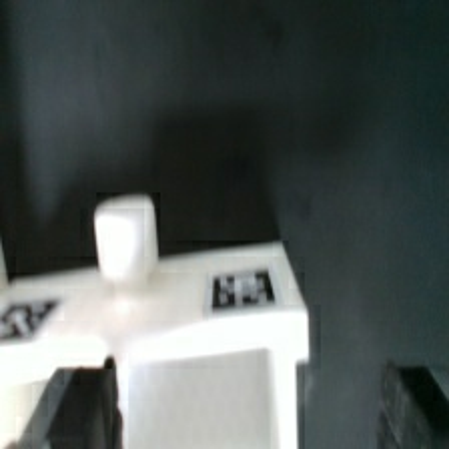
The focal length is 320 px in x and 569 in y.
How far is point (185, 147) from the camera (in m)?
0.13
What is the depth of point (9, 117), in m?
0.12
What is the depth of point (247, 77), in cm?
12.2
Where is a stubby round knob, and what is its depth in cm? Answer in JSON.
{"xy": [127, 237], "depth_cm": 10.0}
